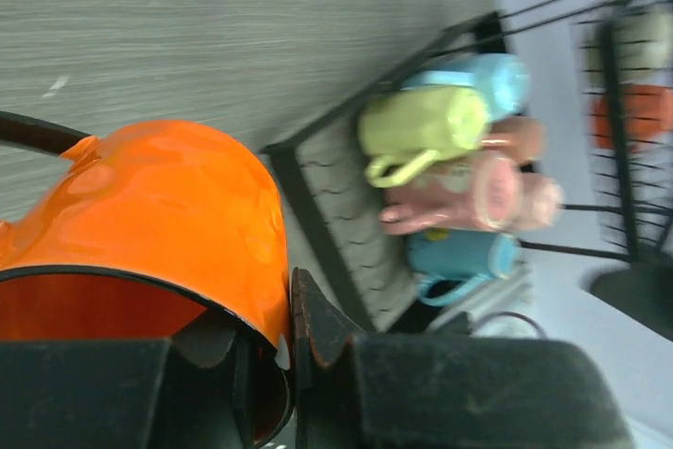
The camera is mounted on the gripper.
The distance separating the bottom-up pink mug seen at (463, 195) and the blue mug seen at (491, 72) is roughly 0.138 m.
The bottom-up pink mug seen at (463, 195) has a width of 0.071 m.
